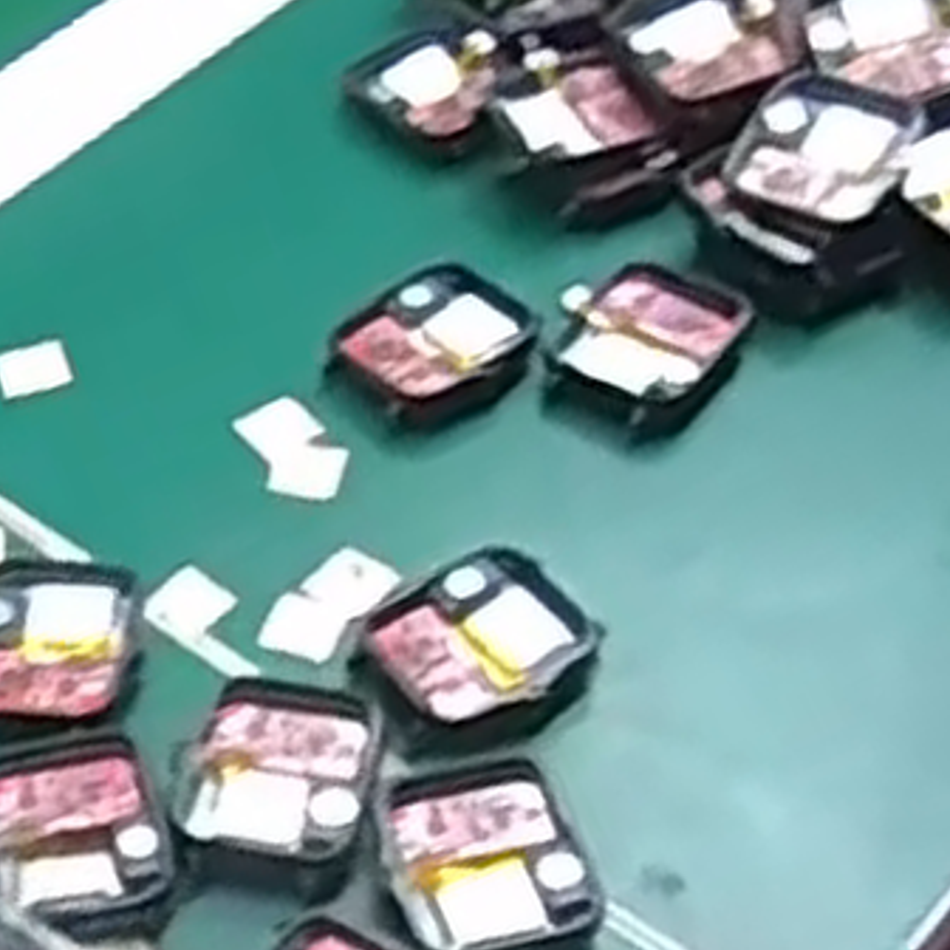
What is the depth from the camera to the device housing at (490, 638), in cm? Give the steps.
Edge pixels: (398, 722), (560, 586)
True size across the view ≈ 4.4 cm
Size in pixels = √((560 − 398)² + (722 − 586)²) = 212 px
Focal length ≈ 2150 px
Distance from the camera = focal length × true size ÷ size in pixels = 2150 × 4.4 ÷ 212 = 44.6 cm
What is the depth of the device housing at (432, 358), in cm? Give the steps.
Edge pixels: (361, 402), (510, 297)
True size across the view ≈ 4.3 cm
Size in pixels = √((510 − 361)² + (402 − 297)²) = 182 px
Distance from the camera = focal length × true size ÷ size in pixels = 2150 × 4.3 ÷ 182 = 50.8 cm
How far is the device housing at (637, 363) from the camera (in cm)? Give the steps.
Edge pixels: (565, 297), (739, 365)
True size across the view ≈ 4.3 cm
Size in pixels = √((739 − 565)² + (365 − 297)²) = 187 px
Distance from the camera = focal length × true size ÷ size in pixels = 2150 × 4.3 ÷ 187 = 49.4 cm
